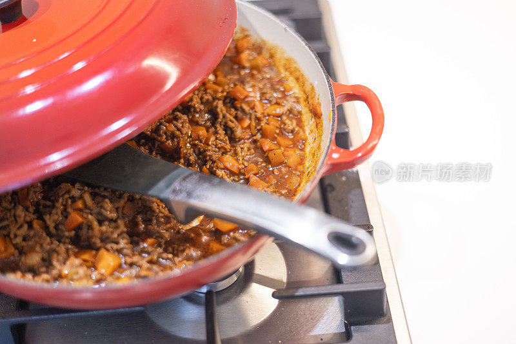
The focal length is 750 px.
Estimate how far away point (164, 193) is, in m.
0.61
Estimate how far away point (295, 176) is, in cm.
75.9
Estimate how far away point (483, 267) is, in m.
0.74
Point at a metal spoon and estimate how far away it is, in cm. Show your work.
Location: (227, 203)
Opposite edges: (67, 172), (374, 250)
Size in the image = √((374 − 67)² + (250 − 172)²) = 317 px
True size ≈ 24.8 cm
Depth = focal length × true size ÷ size in the image = 750 × 24.8 ÷ 317 = 58.7 cm
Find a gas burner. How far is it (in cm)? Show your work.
Location: (229, 300)
Opposite edges: (162, 328), (286, 274)
Size in the image = √((286 − 162)² + (328 − 274)²) = 135 px
True size ≈ 12.8 cm
Depth = focal length × true size ÷ size in the image = 750 × 12.8 ÷ 135 = 71.1 cm
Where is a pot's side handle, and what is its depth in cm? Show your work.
Location: (375, 134)
Opposite edges: (346, 169), (364, 86)
Size in the image = √((364 − 346)² + (169 − 86)²) = 85 px
True size ≈ 7.6 cm
Depth = focal length × true size ÷ size in the image = 750 × 7.6 ÷ 85 = 67.1 cm
